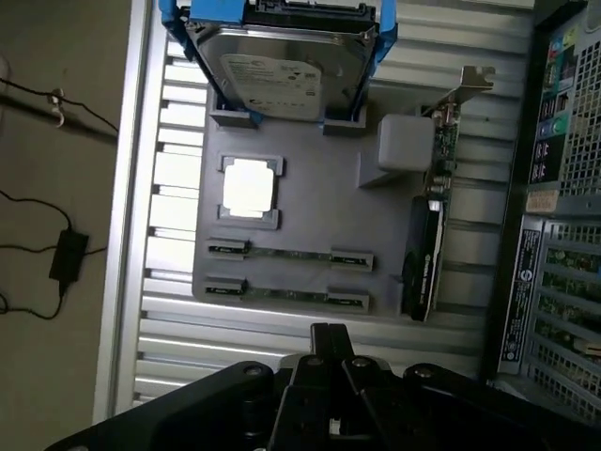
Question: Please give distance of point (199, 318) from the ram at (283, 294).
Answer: 0.085 m

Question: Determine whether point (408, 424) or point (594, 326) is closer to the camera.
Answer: point (408, 424)

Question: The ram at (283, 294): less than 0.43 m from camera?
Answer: yes

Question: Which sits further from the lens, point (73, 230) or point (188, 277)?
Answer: point (73, 230)

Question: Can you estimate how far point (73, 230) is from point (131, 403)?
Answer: 1.046 m

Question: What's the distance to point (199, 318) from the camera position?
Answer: 0.352 m

